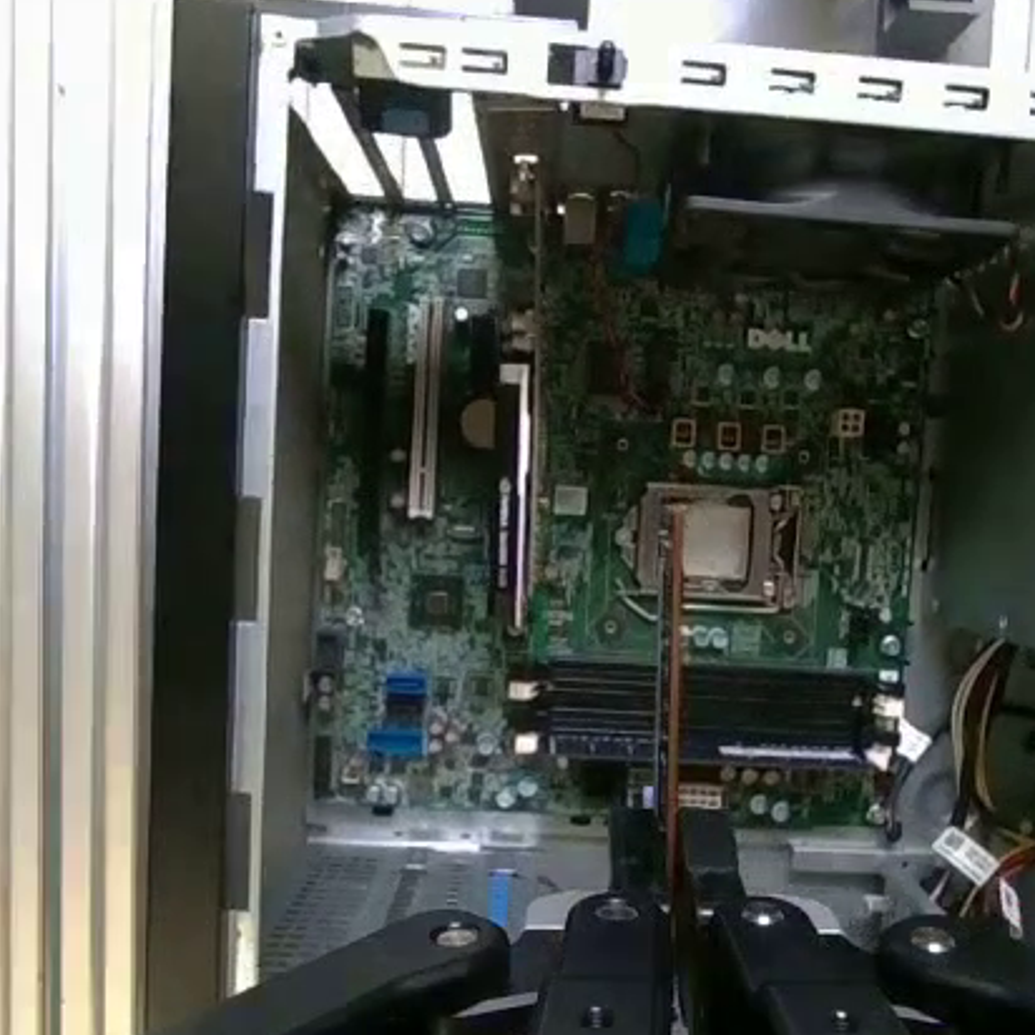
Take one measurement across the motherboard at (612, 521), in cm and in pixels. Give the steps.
Actual size ≈ 24.4 cm
Opposite edges: (322, 507), (914, 536)
Size in the image = √((914 - 322)² + (536 - 507)²) = 593 px
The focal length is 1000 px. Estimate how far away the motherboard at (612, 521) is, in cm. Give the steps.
Depth = focal length × actual size / size in the image = 1000 × 24.4 / 593 = 41.1 cm
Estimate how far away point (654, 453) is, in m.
0.41
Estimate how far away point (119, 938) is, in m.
0.43
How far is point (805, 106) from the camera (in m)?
0.24
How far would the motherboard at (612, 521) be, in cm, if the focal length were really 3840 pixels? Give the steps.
Depth = focal length × actual size / size in the image = 3840 × 24.4 / 593 = 158.0 cm
